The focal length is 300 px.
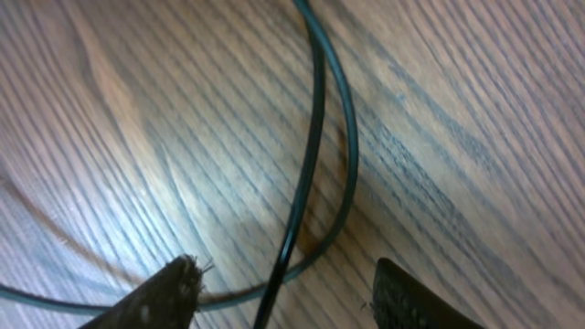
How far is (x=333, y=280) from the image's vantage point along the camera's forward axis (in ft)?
0.437

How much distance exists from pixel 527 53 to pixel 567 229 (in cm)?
7.6

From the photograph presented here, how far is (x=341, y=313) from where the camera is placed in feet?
0.438

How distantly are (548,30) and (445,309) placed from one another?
128 mm

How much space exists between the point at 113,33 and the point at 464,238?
7.21 inches

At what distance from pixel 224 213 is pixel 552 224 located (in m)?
0.142

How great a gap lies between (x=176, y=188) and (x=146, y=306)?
0.260 ft

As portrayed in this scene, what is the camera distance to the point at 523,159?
0.408 feet

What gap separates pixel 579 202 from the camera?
0.405 ft

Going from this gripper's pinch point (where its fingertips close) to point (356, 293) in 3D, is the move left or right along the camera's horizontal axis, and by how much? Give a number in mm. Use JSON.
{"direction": "right", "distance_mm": 30}

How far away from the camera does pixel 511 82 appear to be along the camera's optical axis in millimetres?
124

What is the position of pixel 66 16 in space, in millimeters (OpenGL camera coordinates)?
(-105, 69, -138)

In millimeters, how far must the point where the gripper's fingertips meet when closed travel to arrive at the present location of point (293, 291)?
47

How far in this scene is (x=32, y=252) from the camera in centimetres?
14.5

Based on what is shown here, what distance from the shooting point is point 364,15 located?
127mm

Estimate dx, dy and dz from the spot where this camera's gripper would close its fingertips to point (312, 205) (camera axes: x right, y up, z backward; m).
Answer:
(0.010, 0.016, -0.038)

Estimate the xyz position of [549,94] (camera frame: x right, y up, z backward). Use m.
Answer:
(0.109, 0.029, -0.123)

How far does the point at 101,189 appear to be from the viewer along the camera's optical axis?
0.140 meters

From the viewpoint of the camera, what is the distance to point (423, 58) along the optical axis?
0.126 m

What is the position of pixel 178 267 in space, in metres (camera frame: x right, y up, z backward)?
(-0.031, -0.029, -0.083)

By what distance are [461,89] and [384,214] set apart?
63 mm

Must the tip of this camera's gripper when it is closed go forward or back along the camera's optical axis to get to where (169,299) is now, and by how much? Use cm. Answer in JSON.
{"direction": "back", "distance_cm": 2.5}
